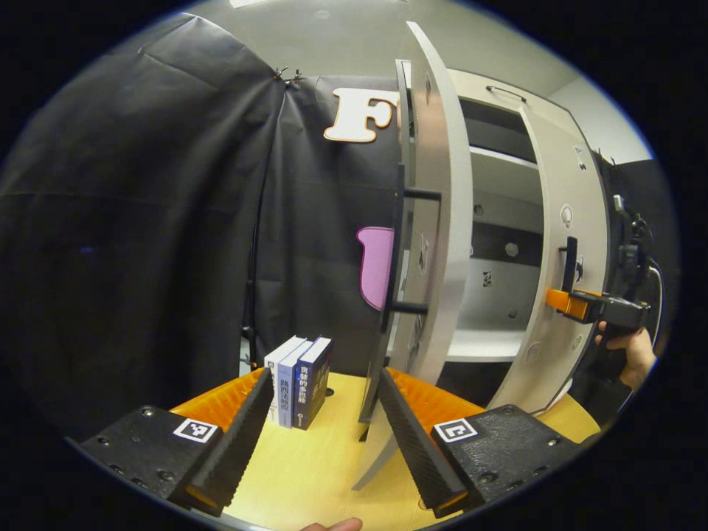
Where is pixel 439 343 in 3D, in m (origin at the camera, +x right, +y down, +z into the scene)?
(0.056, 0.056, 0.138)

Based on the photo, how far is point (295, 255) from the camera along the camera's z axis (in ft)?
2.239

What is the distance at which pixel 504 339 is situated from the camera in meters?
0.476

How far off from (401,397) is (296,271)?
2.039 ft

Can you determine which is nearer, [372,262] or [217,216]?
[217,216]

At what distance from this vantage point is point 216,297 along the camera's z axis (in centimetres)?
54.8

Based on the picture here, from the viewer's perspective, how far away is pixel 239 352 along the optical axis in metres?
0.618

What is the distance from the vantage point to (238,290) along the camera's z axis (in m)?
0.596

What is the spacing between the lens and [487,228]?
620mm

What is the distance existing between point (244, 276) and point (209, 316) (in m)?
0.163

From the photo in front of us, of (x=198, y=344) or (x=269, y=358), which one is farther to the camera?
(x=198, y=344)

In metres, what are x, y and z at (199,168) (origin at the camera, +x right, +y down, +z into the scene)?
(-0.338, -0.253, 0.404)

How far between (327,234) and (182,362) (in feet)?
1.969

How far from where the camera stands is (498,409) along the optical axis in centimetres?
6.9

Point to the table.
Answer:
(313, 472)

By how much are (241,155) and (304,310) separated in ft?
1.797

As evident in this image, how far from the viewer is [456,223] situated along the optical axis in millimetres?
133

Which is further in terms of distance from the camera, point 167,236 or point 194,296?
point 194,296
